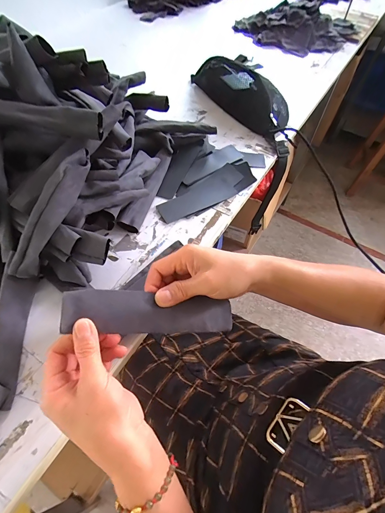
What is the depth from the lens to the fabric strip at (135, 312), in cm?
30.4
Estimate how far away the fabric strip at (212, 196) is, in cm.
51.1
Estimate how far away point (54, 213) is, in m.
0.335
